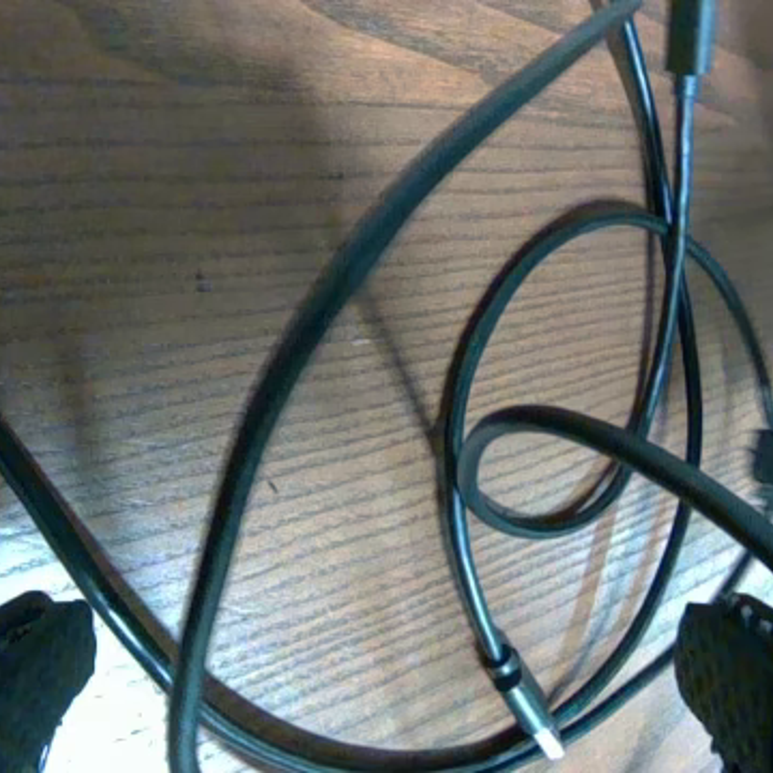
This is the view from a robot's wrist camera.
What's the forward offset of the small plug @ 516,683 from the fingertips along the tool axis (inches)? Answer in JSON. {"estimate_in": 2.5}
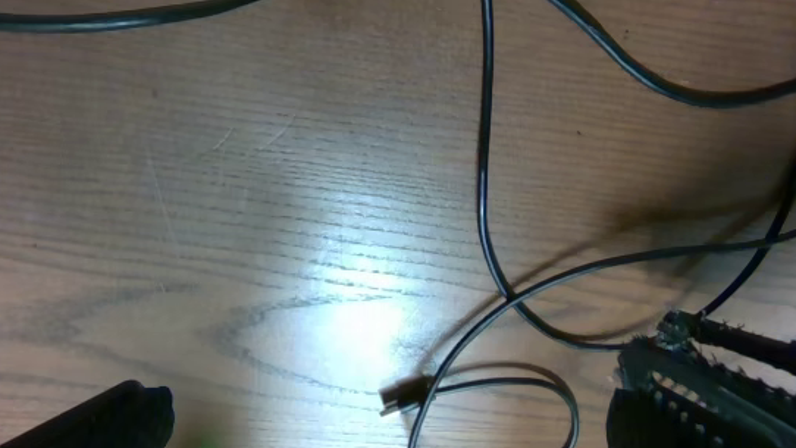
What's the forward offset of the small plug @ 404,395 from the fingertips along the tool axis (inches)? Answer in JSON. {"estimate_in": 6.1}
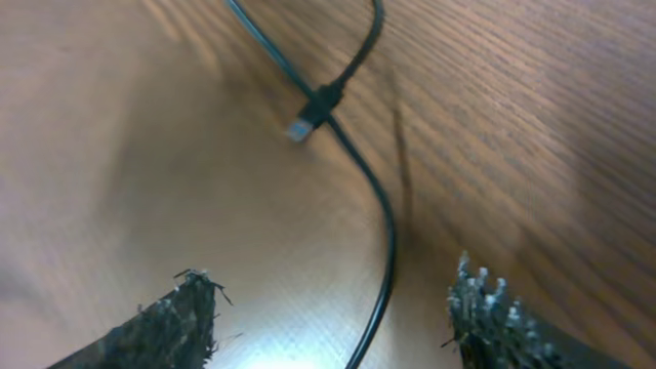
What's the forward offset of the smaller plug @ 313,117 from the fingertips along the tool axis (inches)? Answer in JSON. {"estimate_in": 5.4}
